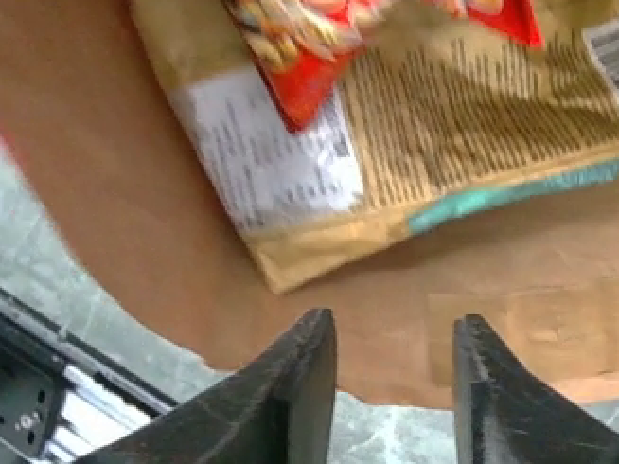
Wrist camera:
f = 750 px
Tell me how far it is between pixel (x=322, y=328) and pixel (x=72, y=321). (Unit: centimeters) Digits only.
44.6
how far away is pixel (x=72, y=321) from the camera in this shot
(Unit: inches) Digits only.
21.7
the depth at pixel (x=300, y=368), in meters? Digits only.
0.116
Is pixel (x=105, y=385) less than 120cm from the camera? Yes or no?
yes
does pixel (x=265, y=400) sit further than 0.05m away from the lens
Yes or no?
yes
